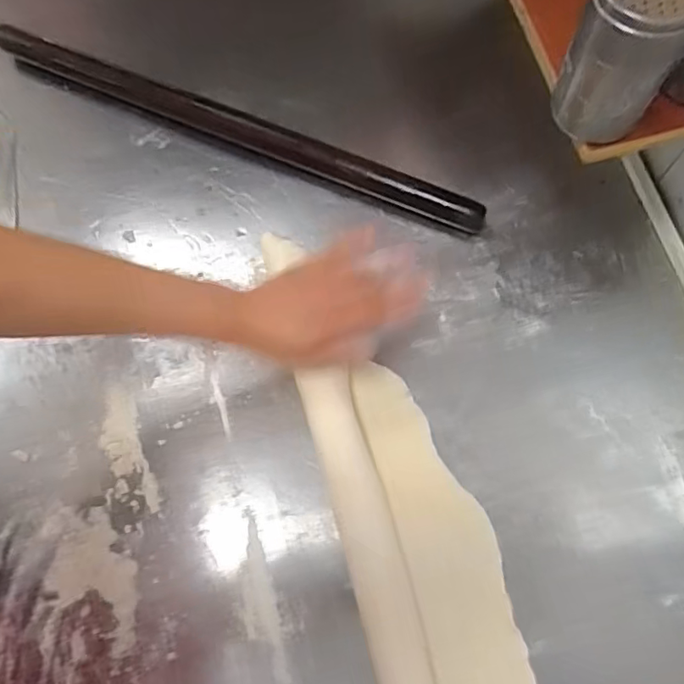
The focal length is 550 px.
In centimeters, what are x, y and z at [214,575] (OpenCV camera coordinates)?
(-11.6, 21.3, 47.9)

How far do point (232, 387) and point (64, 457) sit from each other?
16.8 cm

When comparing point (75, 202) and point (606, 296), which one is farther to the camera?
point (75, 202)

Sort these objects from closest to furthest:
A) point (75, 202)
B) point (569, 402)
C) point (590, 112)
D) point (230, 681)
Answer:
1. point (590, 112)
2. point (230, 681)
3. point (569, 402)
4. point (75, 202)

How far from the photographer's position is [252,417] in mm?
541

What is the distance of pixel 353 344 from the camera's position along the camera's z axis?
47.6cm

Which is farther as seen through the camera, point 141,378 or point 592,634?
point 141,378

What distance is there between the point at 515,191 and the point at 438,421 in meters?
0.282

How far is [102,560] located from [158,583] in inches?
2.15

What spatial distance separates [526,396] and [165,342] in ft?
1.212

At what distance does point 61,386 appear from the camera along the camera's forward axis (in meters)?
0.550

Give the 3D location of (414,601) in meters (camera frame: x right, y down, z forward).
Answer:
(0.064, 0.232, 0.459)

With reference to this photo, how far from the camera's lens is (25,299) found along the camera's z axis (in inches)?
15.17

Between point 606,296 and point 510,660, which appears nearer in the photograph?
point 510,660

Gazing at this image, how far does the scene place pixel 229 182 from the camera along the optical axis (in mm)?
642

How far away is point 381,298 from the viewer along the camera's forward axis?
0.467 metres

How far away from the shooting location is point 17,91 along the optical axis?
71.1 centimetres

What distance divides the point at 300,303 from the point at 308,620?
280 mm

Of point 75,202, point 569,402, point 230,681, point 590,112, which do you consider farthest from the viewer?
point 75,202

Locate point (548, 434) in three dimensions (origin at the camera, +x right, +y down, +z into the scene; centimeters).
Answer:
(20.5, 9.3, 52.3)

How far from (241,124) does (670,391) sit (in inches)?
21.07

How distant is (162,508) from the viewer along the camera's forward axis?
502mm

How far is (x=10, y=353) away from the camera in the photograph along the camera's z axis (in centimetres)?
56.2
